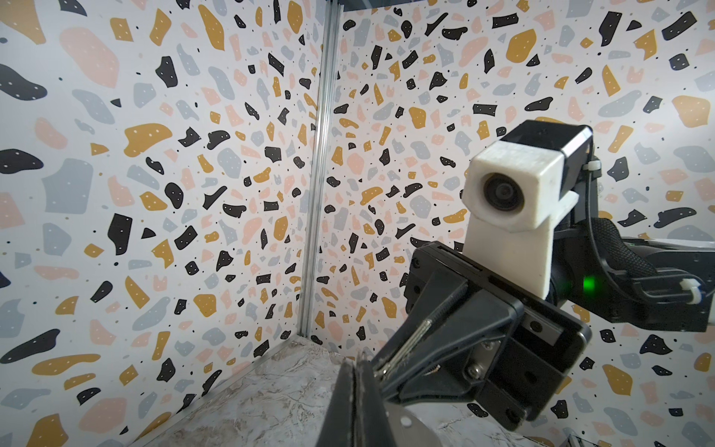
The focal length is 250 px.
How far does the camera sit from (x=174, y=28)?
0.41 meters

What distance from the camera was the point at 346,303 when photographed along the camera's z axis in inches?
31.27

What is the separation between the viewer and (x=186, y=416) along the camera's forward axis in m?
0.48

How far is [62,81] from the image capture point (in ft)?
1.03

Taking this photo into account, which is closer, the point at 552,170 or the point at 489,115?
the point at 552,170

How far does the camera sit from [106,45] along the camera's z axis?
34.3cm

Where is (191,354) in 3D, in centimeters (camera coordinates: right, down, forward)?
(-33.7, 23.1, 52.2)

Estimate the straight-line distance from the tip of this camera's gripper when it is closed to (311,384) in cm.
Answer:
59.6

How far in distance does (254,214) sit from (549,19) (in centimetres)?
75.7

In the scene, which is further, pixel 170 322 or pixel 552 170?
pixel 170 322

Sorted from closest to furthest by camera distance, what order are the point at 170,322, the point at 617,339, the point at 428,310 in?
the point at 428,310 → the point at 170,322 → the point at 617,339

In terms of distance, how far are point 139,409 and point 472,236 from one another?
617mm

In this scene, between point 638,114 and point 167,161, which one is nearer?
point 167,161

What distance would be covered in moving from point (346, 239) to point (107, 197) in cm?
54.1

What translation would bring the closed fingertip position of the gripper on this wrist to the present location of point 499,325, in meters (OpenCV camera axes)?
(0.074, -0.009, 0.031)

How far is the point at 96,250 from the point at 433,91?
735mm

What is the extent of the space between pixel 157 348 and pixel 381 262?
538 millimetres

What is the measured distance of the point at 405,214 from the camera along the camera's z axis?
2.275ft

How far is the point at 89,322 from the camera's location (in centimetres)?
37.0

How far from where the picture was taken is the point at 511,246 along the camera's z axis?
0.14 meters

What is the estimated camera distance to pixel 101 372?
1.280 ft

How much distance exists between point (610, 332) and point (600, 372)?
0.08 meters

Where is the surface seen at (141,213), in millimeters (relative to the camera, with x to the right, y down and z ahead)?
(-344, -35, 407)

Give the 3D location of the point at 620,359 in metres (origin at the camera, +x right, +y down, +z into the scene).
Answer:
(0.549, 0.233, 0.506)

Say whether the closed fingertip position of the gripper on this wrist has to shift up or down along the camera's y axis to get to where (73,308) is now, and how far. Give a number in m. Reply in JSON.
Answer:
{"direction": "down", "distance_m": 0.044}

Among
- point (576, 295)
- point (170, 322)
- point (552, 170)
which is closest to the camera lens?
point (552, 170)

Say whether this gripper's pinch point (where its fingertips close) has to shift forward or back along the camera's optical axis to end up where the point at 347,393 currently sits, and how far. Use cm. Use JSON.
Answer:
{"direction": "back", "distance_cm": 1.9}
